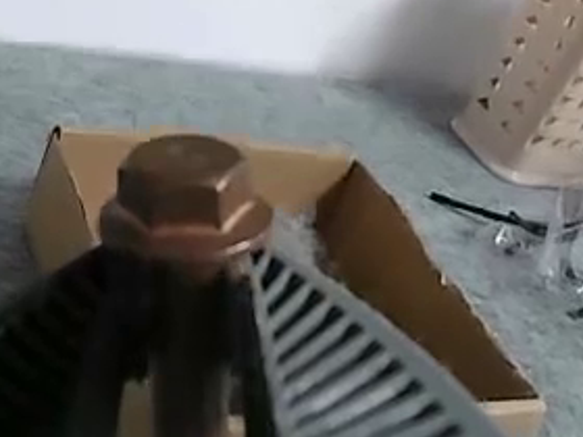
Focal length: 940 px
Between the copper bolt located at (186, 202) and pixel (346, 73), which is nearer the lens? Reply in plain English.
Should be the copper bolt located at (186, 202).

Pixel (34, 267) — depth? Reply in plain English.
13.4 inches or so.

How far away from the viewer does pixel (73, 202) sit? Reply in plain English.
The depth is 12.1 inches.

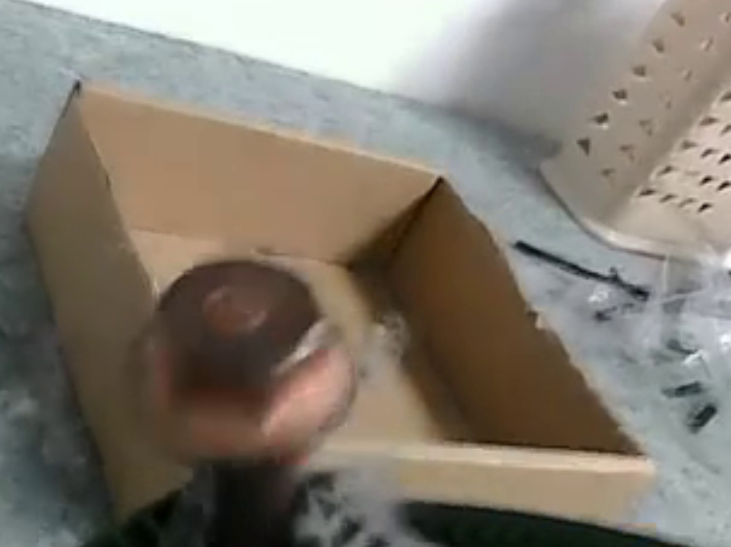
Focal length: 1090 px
Between pixel (681, 116) and pixel (331, 239), which is nearer the lens? Reply in plain English.
Should be pixel (331, 239).

Pixel (717, 220) — depth? Reply in plain English.
24.7 inches or so.

How far away from the viewer does pixel (6, 174) sit? Reply in plain English.
The depth is 14.3 inches.

